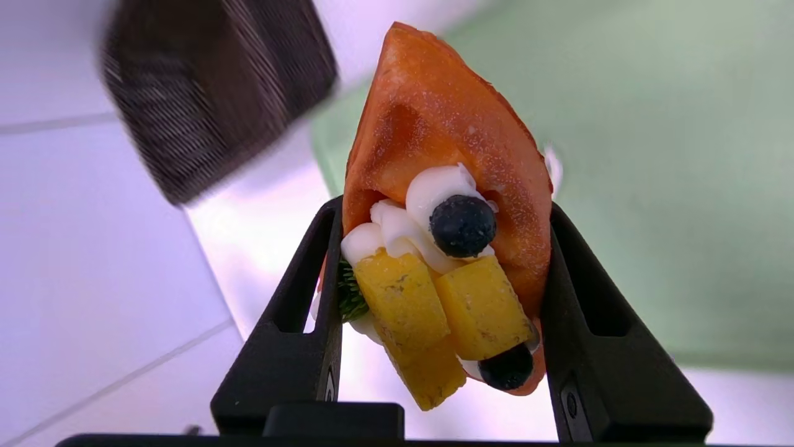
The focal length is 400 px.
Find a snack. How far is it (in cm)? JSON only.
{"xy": [448, 199], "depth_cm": 8.6}
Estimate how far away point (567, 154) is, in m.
0.271
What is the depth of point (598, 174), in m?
0.263
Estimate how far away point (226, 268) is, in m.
0.690
